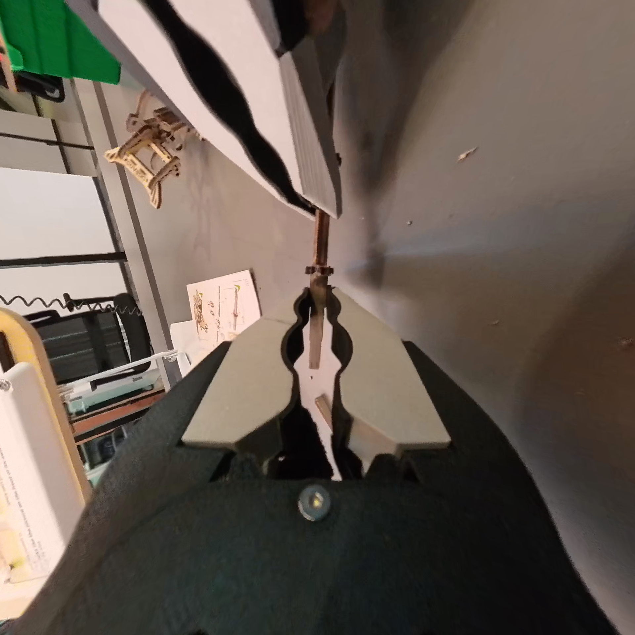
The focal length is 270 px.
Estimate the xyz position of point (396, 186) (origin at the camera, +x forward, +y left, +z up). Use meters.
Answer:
(0.124, -0.037, 0.061)

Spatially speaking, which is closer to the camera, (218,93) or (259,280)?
(218,93)

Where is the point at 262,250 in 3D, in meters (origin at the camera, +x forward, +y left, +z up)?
(0.213, 0.044, 0.053)

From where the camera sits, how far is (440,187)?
111 mm

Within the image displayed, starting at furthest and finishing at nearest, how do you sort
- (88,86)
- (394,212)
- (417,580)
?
(88,86) → (394,212) → (417,580)

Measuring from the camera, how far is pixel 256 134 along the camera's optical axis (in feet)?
0.353

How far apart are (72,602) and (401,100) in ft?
0.555

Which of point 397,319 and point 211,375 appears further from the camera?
point 397,319

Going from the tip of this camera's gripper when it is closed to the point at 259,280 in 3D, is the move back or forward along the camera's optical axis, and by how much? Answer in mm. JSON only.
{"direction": "forward", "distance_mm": 74}

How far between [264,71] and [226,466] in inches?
4.16

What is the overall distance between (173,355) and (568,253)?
0.441 metres

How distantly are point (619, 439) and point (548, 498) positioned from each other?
0.039 metres

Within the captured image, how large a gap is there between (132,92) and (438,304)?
446mm

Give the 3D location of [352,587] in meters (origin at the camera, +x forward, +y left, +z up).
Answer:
(0.040, -0.005, -0.040)

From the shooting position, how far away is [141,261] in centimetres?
50.1

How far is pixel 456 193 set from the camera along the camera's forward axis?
4.22 inches

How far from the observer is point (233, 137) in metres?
0.105

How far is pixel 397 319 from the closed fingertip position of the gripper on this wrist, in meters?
0.047

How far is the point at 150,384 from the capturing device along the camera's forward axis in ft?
14.296

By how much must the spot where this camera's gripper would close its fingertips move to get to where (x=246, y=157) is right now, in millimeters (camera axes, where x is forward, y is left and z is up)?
(-42, 30, 51)

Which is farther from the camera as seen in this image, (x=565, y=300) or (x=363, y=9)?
(x=363, y=9)

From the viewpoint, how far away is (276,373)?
3.21 inches

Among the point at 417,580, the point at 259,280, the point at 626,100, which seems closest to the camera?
the point at 417,580

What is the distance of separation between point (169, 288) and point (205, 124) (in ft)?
1.176

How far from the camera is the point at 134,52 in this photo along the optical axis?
0.096 meters

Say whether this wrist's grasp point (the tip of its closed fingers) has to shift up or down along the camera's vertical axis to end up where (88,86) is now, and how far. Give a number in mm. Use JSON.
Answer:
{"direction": "up", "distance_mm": 396}

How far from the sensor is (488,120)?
95 millimetres
